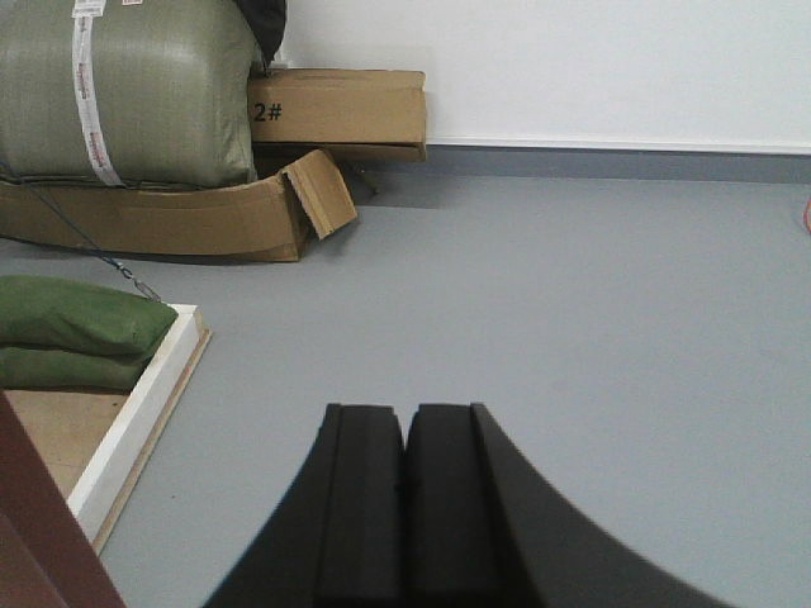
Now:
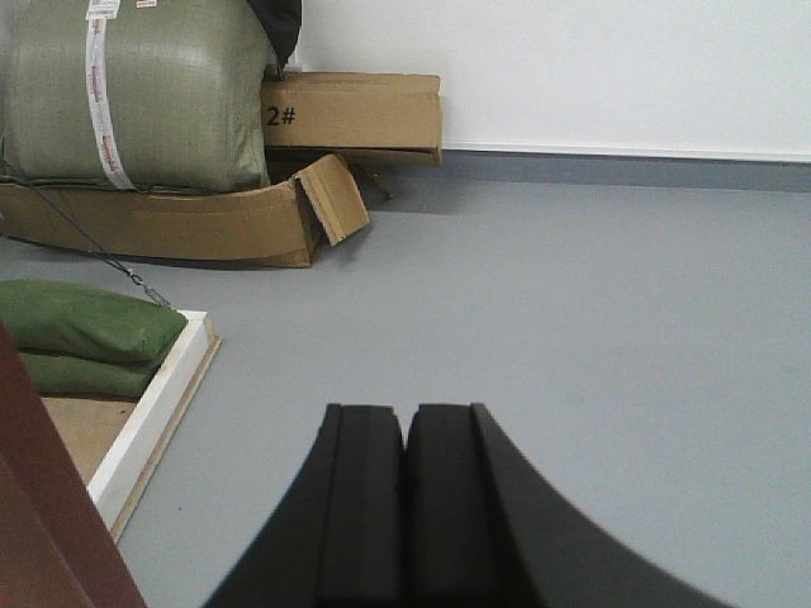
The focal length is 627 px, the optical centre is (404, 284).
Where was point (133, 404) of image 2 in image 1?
[125, 396]
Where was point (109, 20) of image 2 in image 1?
[96, 18]
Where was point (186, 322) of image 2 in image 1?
[177, 315]
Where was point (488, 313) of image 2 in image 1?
[474, 303]
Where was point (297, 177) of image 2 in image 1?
[284, 172]
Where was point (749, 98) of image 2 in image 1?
[727, 90]
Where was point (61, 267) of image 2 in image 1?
[50, 265]
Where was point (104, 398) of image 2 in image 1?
[96, 391]
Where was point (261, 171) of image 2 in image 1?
[249, 166]
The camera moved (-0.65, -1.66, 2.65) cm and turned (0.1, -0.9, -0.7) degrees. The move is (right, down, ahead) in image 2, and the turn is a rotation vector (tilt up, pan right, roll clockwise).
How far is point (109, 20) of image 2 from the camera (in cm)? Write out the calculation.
In image 1: (96, 18)
Lens distortion: small
With the camera's turn undone = (96, 18) rotated by (-0.1, 0.9, 0.7) degrees = (112, 18)
Parallax in x = 112 - 109 = 3 px, too small to triangulate
Depth ~ 150.8 cm
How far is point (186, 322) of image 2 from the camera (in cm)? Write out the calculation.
In image 1: (177, 315)
Lens distortion: small
With the camera's turn undone = (177, 315) rotated by (-0.1, 0.9, 0.7) degrees = (188, 313)
Parallax in y = 313 - 322 = -9 px, too small to triangulate
Depth ~ 140.0 cm
